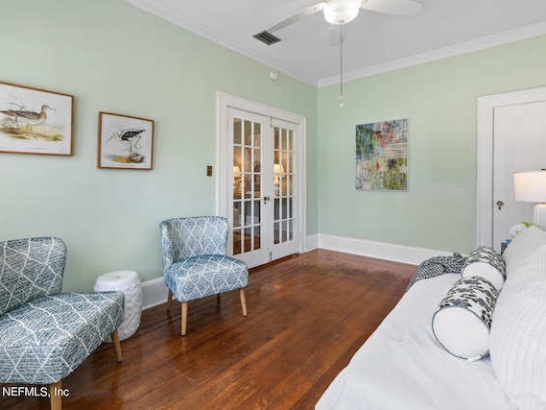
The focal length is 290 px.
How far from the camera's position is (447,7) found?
2.77 metres

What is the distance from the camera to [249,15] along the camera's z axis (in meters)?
2.89

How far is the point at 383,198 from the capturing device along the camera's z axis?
4330 mm

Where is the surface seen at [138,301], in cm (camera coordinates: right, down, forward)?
(-103, 74, 223)

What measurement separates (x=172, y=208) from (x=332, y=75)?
329 cm

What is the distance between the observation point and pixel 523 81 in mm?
3297

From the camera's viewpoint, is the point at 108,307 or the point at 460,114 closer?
the point at 108,307

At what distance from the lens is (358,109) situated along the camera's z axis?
4.48m

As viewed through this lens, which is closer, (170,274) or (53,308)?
(53,308)

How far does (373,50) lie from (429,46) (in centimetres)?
66

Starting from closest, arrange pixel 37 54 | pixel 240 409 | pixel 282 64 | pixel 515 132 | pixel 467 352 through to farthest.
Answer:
1. pixel 467 352
2. pixel 240 409
3. pixel 37 54
4. pixel 515 132
5. pixel 282 64

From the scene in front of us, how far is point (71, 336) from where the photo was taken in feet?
4.60

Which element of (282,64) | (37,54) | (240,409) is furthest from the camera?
(282,64)

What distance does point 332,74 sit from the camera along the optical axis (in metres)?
4.54

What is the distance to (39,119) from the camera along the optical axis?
2065 mm

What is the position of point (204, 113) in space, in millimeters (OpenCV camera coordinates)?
(-745, -997, 3192)

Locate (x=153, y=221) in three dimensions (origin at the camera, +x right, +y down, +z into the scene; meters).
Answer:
(-1.15, 0.16, 2.78)

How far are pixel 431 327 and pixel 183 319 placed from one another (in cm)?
172

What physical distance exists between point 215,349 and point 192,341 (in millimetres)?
215

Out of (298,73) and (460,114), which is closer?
(460,114)

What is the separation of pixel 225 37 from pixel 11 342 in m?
3.26

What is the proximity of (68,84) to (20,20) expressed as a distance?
45cm

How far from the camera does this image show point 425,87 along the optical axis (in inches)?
154
